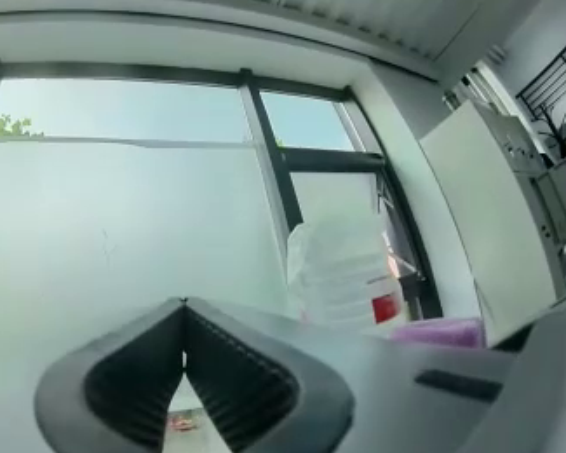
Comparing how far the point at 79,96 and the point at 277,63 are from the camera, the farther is the point at 277,63.
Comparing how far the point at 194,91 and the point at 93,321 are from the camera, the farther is the point at 194,91.
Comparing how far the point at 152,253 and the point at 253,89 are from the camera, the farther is the point at 253,89.
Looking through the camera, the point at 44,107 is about 35.0 in away.
